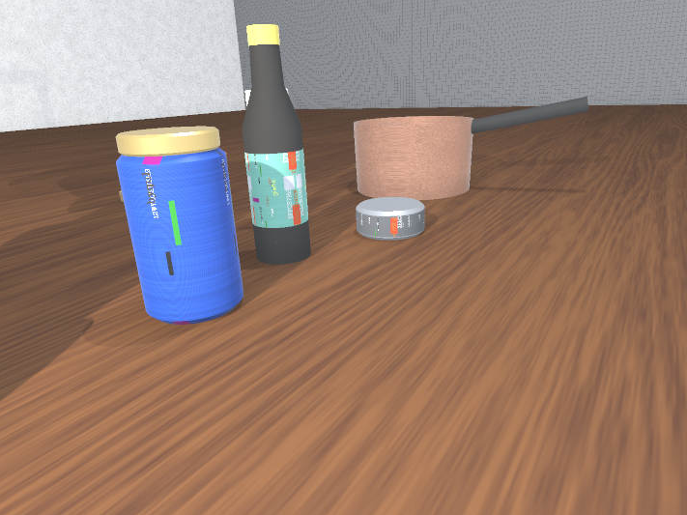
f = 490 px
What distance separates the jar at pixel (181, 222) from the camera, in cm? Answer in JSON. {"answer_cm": 35.9}
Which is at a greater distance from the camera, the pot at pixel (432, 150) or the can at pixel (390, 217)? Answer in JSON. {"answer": "pot"}
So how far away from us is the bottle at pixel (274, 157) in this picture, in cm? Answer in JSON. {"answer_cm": 47.7}
